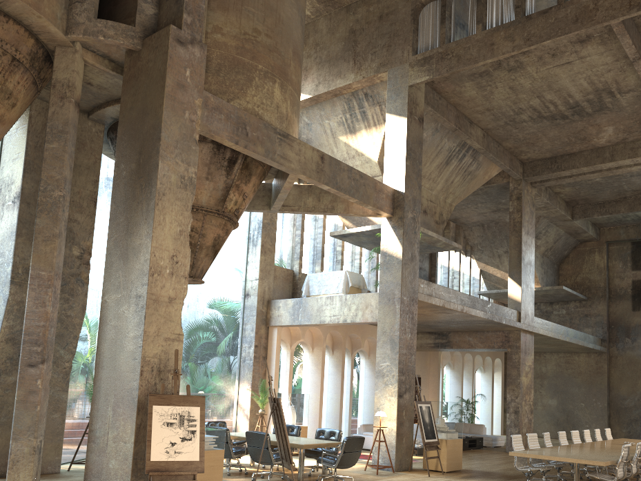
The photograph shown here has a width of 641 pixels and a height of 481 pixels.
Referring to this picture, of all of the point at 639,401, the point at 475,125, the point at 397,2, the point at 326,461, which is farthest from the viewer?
the point at 639,401

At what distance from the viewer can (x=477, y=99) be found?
1628 cm

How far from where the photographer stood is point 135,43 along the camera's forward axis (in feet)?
29.5

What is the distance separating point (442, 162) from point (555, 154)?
3.94 m

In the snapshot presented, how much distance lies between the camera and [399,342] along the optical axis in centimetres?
1317

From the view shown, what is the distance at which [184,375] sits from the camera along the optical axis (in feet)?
176

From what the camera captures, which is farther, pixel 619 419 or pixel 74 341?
pixel 619 419

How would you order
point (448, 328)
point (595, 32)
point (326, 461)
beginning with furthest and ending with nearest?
point (448, 328)
point (595, 32)
point (326, 461)

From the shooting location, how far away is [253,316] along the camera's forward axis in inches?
642

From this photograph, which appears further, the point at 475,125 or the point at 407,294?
the point at 475,125

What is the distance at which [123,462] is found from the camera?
7348 mm

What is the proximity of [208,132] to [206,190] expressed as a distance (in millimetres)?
1558

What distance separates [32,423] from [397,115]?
10278 mm

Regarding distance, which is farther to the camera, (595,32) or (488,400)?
(488,400)

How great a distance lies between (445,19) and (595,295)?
55.5 feet

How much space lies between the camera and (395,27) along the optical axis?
601 inches

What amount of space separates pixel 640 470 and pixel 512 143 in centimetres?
1058

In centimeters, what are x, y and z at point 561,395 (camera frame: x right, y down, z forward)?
(1079, 689, 2627)

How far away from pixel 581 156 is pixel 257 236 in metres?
10.3

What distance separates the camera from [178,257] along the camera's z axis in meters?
8.19

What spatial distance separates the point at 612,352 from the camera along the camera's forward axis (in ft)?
84.2

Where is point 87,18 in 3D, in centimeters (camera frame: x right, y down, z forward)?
(-322, -304, 886)

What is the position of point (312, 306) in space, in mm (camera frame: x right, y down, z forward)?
(-214, 1707, 15553)
